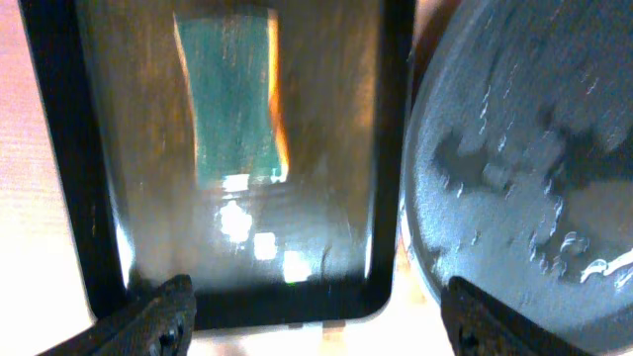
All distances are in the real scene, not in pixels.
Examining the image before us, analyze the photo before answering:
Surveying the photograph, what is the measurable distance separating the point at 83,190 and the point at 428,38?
0.742 feet

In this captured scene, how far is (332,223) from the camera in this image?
9.01 inches

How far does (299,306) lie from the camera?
0.231 m

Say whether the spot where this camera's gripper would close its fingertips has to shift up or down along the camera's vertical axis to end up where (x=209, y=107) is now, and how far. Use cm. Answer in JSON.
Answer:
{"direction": "up", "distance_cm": 7.3}

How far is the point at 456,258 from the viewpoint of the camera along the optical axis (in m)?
0.252

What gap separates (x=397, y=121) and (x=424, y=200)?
0.230 feet

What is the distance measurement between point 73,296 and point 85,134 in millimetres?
124

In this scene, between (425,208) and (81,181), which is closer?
(81,181)

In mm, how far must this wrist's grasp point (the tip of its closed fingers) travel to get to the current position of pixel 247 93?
120

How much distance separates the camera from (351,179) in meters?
0.222

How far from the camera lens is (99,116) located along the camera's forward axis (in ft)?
0.622

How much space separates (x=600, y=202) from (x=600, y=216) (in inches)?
0.50

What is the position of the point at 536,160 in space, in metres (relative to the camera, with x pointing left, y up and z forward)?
(-0.163, 0.014, 0.238)

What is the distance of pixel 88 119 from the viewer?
18.3 centimetres

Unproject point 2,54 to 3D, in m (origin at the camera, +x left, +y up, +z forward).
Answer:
(0.178, 0.070, 0.180)

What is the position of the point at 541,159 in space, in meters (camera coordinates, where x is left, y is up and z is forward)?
(-0.167, 0.014, 0.239)

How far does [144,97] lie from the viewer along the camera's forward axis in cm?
19.1

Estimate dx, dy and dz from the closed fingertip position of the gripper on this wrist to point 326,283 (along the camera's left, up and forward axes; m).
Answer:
(-0.007, -0.044, 0.145)

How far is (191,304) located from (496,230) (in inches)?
9.30

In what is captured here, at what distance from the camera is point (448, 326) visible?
9.2 centimetres

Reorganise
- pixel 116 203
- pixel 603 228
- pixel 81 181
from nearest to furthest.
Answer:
pixel 81 181
pixel 116 203
pixel 603 228

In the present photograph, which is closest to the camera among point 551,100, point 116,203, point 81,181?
point 81,181

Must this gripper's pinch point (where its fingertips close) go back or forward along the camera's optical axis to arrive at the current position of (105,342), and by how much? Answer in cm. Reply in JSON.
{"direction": "back", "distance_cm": 3.8}

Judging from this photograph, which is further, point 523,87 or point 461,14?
point 523,87

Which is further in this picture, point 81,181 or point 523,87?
point 523,87

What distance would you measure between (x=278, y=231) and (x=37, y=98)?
0.166m

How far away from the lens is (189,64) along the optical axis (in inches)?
6.52
